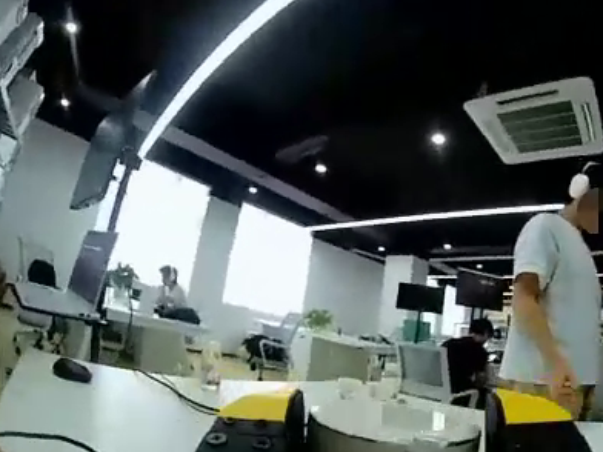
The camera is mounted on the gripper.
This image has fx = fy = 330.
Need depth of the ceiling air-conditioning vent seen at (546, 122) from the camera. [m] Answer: 1.82
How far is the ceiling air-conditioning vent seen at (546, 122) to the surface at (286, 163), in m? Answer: 3.15
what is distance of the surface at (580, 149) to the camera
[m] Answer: 1.86
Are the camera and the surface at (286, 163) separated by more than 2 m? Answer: yes
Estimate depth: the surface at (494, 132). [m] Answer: 2.17
